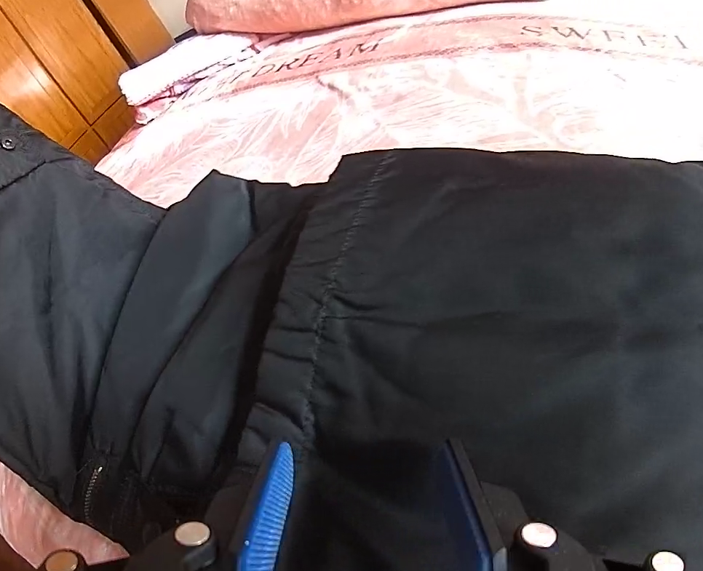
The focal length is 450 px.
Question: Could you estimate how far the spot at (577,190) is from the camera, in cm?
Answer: The camera is 15.6 cm from the spot at (577,190).

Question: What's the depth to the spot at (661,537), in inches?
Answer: Looks like 3.4 in.

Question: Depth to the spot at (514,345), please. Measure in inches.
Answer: Looks like 5.4 in.

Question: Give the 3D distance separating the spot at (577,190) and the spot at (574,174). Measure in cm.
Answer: 1.0 cm or so.

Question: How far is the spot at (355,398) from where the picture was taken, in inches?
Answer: 6.0 in, roughly.

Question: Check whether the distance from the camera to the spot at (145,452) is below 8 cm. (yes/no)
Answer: no

